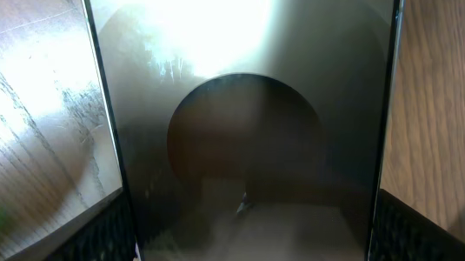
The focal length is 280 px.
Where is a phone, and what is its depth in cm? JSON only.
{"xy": [245, 38], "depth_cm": 6.7}
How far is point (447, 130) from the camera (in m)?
0.293
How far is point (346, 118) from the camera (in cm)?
7.3
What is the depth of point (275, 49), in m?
0.067
